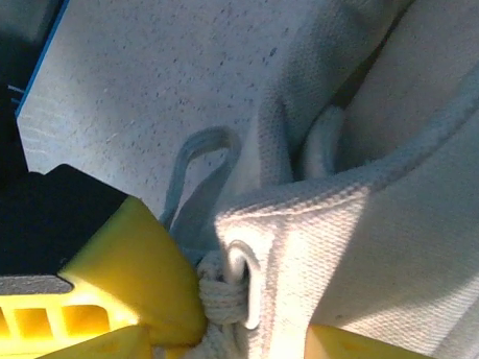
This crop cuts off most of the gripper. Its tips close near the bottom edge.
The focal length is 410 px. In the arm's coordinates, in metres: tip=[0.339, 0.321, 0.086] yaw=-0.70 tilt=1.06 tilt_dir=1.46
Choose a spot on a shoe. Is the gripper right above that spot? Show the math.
Shoe: pixel (381, 211)
Where the gripper would land: (244, 345)
Gap right in the image ≈ 0.041 m
Gap up in the image ≈ 0.023 m
Image right, in the arm's axes = (cos(yaw), sin(yaw)) = (cos(-0.70), sin(-0.70)) = (0.765, -0.644)
Image up, in the arm's axes = (-sin(yaw), cos(yaw)) = (0.644, 0.765)
Move = gap right × image right + gap up × image up = 0.041 × (0.765, -0.644) + 0.023 × (0.644, 0.765) = (0.046, -0.009) m
Goal = tip + move = (0.339, 0.321) + (0.046, -0.009) = (0.385, 0.312) m
Distance to move = √(0.046² + (-0.009)²) = 0.047 m
Lined up (within 0.02 m)? 0.047 ≥ 0.02, so no
